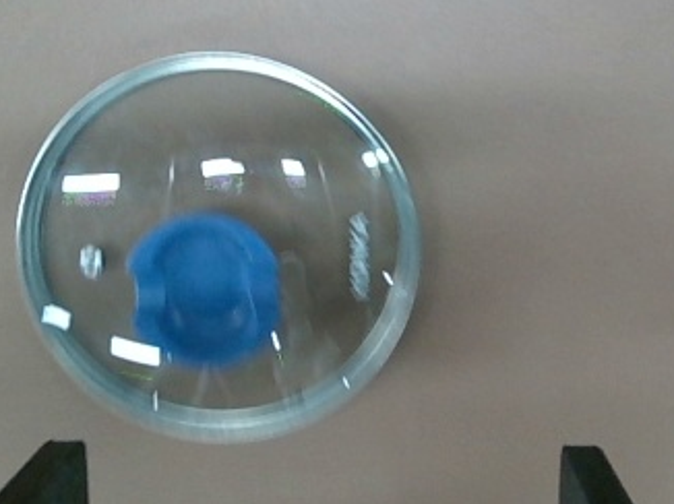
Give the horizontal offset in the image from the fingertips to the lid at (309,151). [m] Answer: left 0.019 metres
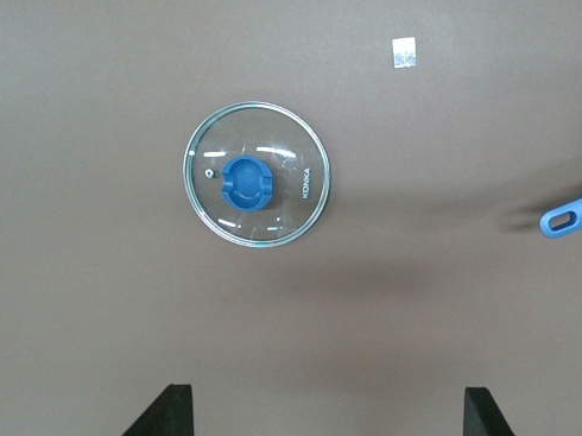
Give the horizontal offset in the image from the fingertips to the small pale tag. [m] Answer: right 0.059 metres
